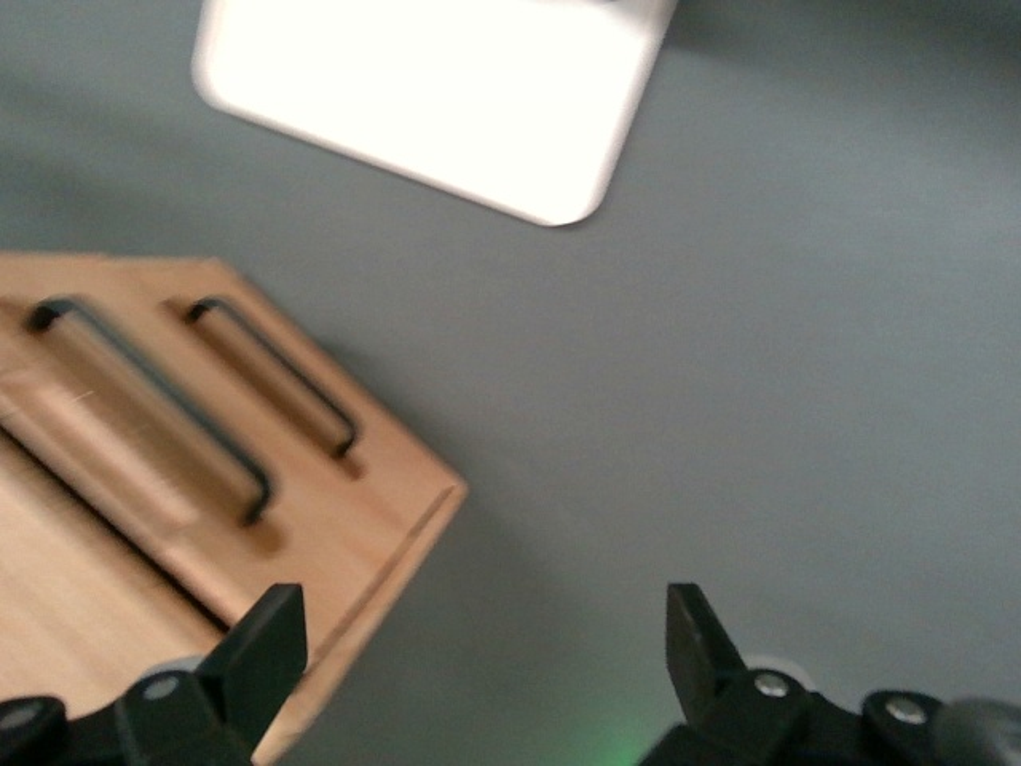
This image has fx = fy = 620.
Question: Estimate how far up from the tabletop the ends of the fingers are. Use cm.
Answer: 42.7

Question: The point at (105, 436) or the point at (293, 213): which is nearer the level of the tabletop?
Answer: point at (293, 213)

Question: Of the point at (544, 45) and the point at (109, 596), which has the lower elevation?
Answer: point at (544, 45)

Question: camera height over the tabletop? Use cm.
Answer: 56.3

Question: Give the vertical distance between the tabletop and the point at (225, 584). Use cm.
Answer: 31.0

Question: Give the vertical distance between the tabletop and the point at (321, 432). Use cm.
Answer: 12.8

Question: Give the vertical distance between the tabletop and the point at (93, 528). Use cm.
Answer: 31.9

